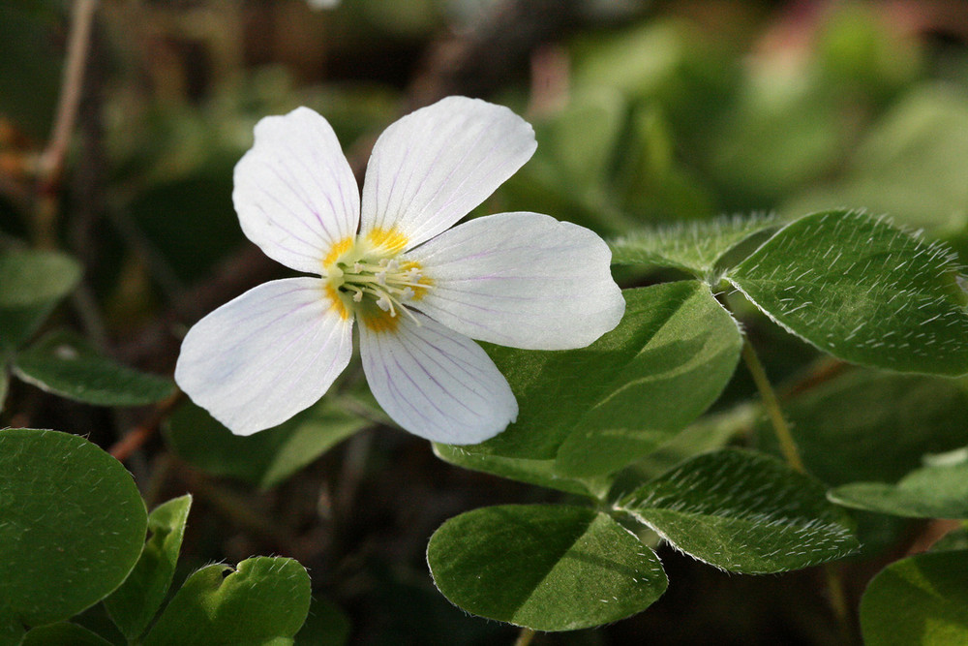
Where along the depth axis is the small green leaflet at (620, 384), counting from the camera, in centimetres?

7

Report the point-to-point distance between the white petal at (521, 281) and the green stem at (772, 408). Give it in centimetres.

2

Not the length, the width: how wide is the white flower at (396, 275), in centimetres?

2

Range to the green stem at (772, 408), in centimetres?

8

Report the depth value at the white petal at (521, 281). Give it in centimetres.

7

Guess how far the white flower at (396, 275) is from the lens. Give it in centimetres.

8

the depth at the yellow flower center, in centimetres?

8

